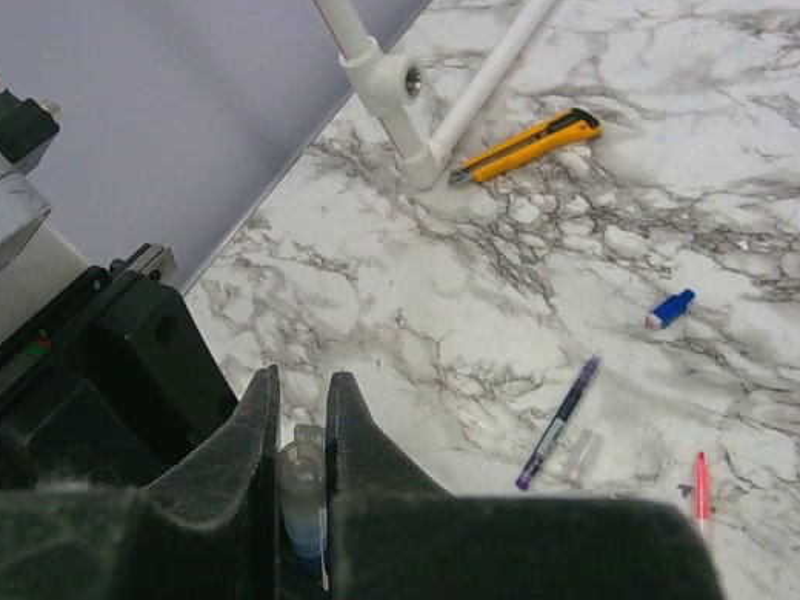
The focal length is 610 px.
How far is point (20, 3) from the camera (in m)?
0.509
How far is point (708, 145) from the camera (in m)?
0.509
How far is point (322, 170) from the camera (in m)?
0.700
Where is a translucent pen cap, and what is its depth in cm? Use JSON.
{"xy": [300, 477], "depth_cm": 12.7}
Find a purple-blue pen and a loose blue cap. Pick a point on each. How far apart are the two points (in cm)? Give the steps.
Purple-blue pen: at (560, 422), depth ≈ 44.6 cm
Loose blue cap: at (673, 310), depth ≈ 44.6 cm
Gap across the image ≈ 11.9 cm
Depth gap = 44.6 - 44.6 = 0.0 cm
Total distance = √(gap across the image² + depth gap²) = √(11.9² + 0.0²) = 11.9 cm
